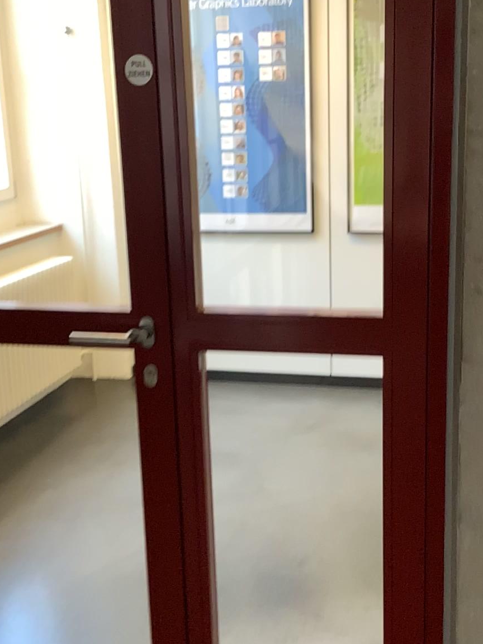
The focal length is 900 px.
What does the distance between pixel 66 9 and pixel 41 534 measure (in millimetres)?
2730

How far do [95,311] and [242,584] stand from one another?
1246 millimetres

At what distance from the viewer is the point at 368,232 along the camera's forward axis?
4.52 m

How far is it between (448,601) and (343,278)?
2.79 m

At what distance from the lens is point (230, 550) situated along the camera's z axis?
3095 millimetres

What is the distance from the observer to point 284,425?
4.29 meters

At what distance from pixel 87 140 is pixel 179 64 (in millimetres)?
3011

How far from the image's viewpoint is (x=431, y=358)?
1819 mm

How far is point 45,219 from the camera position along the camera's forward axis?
4906 mm

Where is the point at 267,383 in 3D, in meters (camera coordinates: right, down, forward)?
(0.14, 0.33, 4.88)

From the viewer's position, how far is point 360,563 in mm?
3013

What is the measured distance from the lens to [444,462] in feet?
6.11

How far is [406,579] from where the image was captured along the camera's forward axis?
1967mm

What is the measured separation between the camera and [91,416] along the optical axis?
4450 mm

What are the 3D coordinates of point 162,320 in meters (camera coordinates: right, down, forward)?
(-0.17, 0.00, 1.95)

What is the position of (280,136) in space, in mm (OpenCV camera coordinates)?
(195, -937, 4490)
